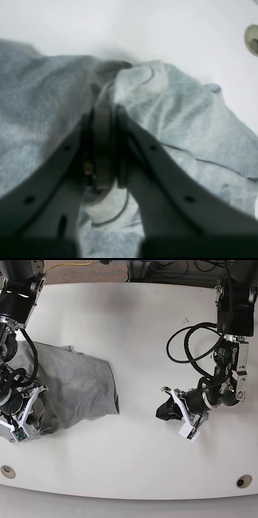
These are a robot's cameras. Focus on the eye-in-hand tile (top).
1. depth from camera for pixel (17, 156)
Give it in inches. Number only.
9.2
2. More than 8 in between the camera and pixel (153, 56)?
yes
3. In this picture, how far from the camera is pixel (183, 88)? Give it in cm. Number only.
30.9
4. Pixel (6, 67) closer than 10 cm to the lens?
no
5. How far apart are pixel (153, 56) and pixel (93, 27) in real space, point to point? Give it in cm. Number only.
10.6
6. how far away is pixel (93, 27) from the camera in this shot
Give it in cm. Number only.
29.3
